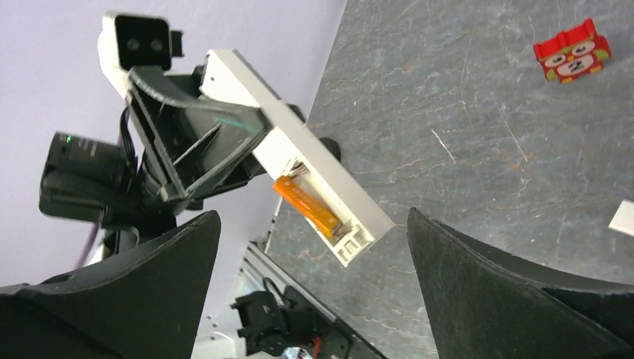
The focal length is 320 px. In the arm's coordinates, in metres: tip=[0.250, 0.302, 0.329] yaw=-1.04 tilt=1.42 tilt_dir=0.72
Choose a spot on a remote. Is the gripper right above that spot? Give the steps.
Remote: at (299, 149)
Going straight down, the gripper lands at: (350, 227)
Error right in the picture ~ -0.011 m
Error up in the picture ~ 0.041 m
Picture right, in the arm's axes = (cos(yaw), sin(yaw)) = (cos(-1.04), sin(-1.04)) = (0.506, -0.862)
Picture up, in the arm's axes = (-sin(yaw), cos(yaw)) = (0.862, 0.506)
Move = error right * picture right + error up * picture up = -0.011 * (0.506, -0.862) + 0.041 * (0.862, 0.506) = (0.030, 0.030) m
New position = tip + move = (0.250, 0.302) + (0.030, 0.030) = (0.280, 0.332) m
Distance to move = sqrt(0.030**2 + 0.030**2) = 0.042 m
Lined up (within 0.02 m)? 0.042 >= 0.02, so no
